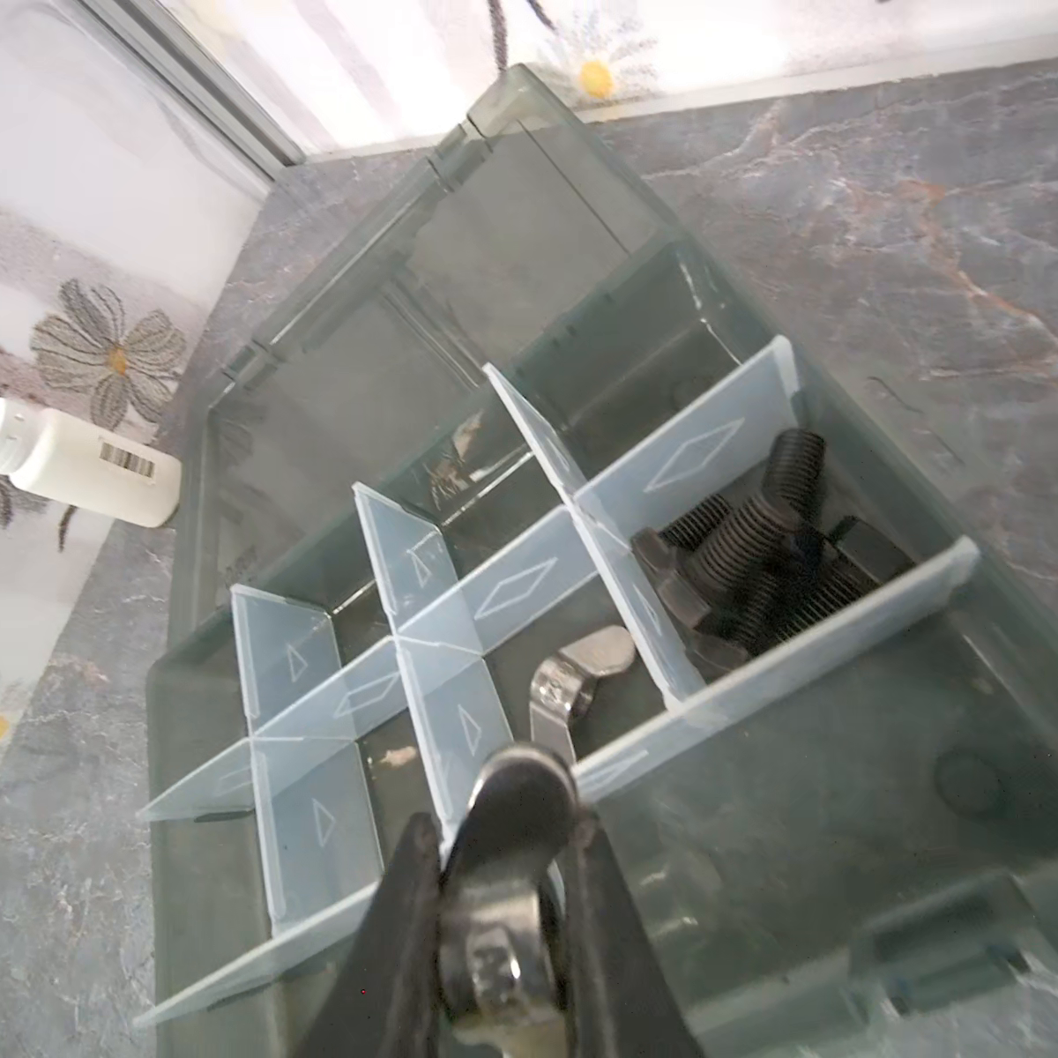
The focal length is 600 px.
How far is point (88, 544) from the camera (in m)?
0.492
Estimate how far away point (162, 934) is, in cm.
22.7
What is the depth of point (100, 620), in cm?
42.5
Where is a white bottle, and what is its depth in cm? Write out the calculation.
Position in the image: (64, 460)
Edge pixels: (63, 501), (89, 423)
Apparent span = sqrt((89 - 63)^2 + (501 - 423)^2) = 82 px
Actual span: about 4.8 cm
Depth = focal length * actual span / apparent span = 600 * 4.8 / 82 = 35.1 cm
